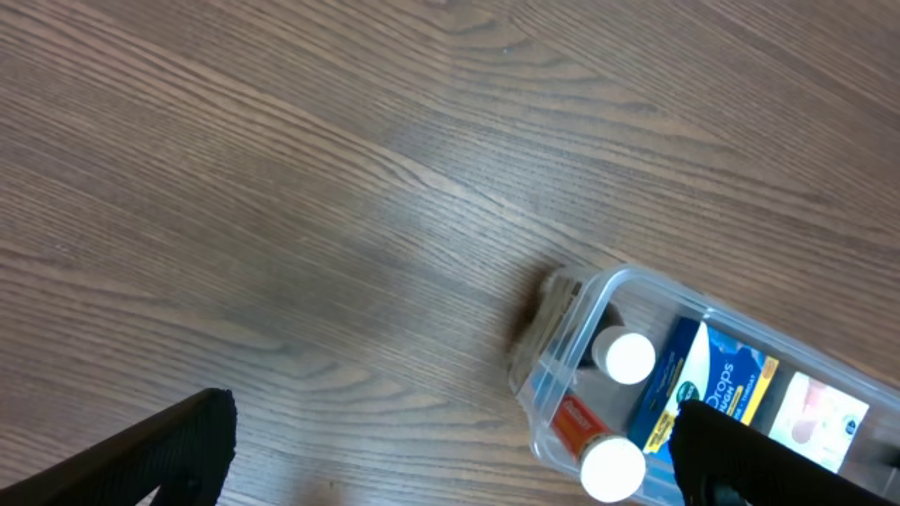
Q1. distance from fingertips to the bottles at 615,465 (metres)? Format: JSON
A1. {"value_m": 0.179}

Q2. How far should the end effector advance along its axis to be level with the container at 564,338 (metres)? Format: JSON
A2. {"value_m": 0.173}

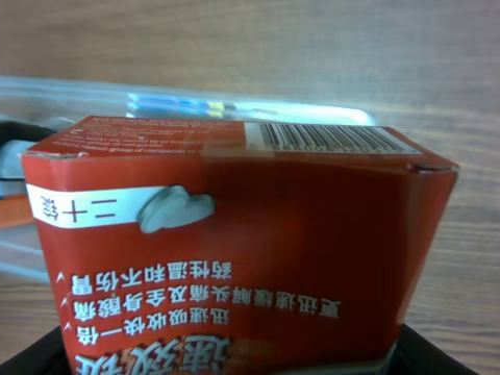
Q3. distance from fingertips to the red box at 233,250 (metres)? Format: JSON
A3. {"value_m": 0.043}

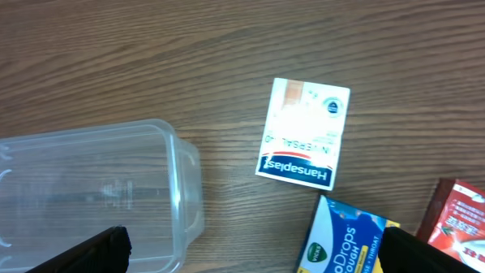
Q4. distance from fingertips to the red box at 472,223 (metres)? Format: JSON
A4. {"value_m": 0.266}

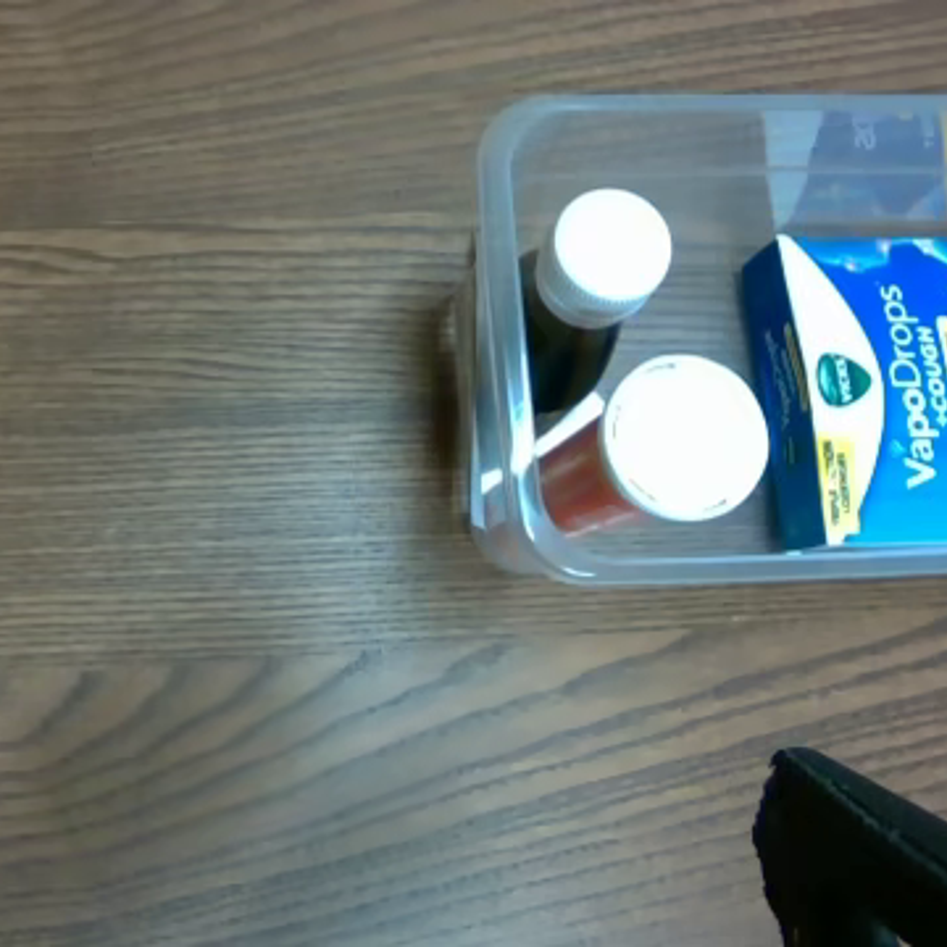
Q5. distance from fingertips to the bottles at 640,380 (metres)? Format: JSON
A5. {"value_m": 0.113}

